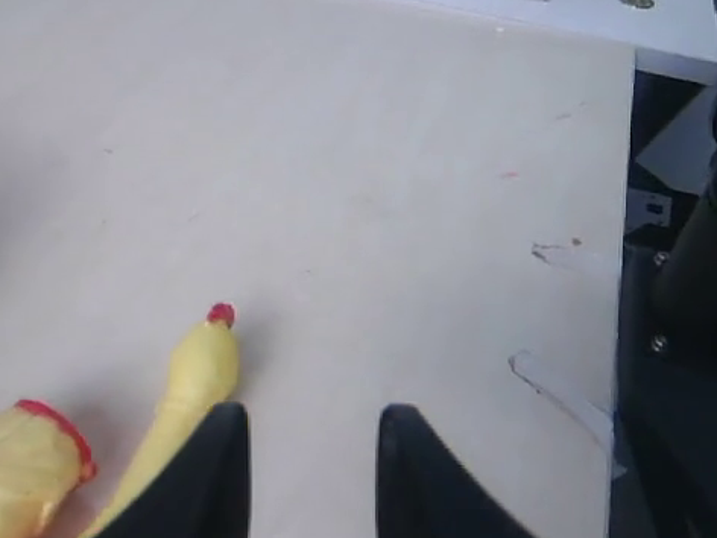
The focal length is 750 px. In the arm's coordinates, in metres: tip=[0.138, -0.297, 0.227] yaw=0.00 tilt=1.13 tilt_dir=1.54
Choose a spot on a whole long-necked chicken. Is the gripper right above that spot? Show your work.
Whole long-necked chicken: at (198, 374)
Going straight down, the gripper lands: below the picture
Error right in the picture ≈ -0.044 m
Error up in the picture ≈ 0.160 m
Picture right, in the arm's axes = (cos(yaw), sin(yaw)) = (cos(0.00), sin(0.00)) = (1.000, 0.000)
Picture up, in the arm's axes = (-sin(yaw), cos(yaw)) = (0.000, 1.000)
Move = error right × picture right + error up × picture up = -0.044 × (1.000, 0.000) + 0.160 × (0.000, 1.000) = (-0.044, 0.160) m
Goal = tip + move = (0.138, -0.297) + (-0.044, 0.160) = (0.094, -0.137) m
Length of the move = √((-0.044)² + 0.160²) = 0.166 m
Lined up (within 0.02 m)? 0.166 ≥ 0.02, so no
